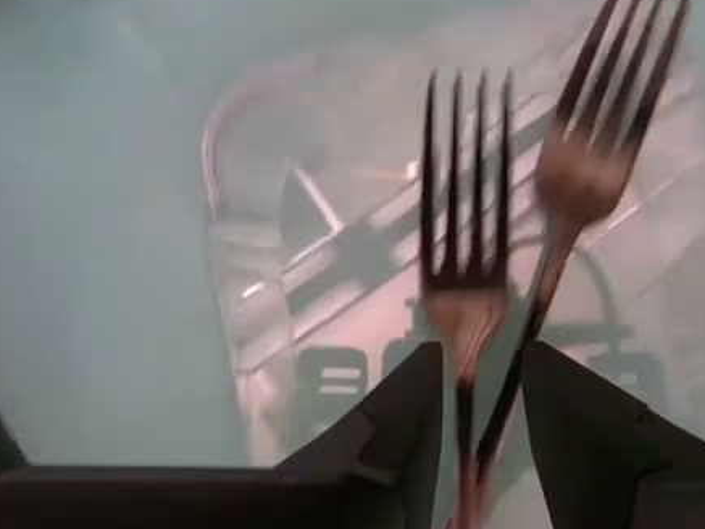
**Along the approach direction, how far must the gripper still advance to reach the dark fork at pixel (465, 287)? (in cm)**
approx. 3.4 cm

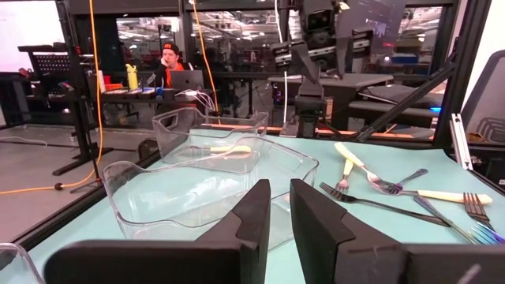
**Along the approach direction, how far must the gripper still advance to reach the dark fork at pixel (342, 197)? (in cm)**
approx. 30.4 cm

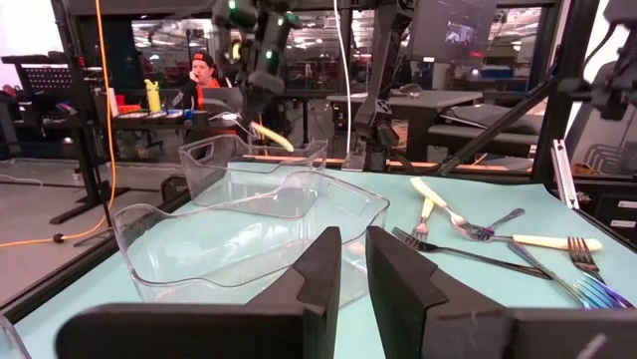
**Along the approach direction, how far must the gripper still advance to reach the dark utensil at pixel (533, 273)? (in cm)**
approx. 24.6 cm

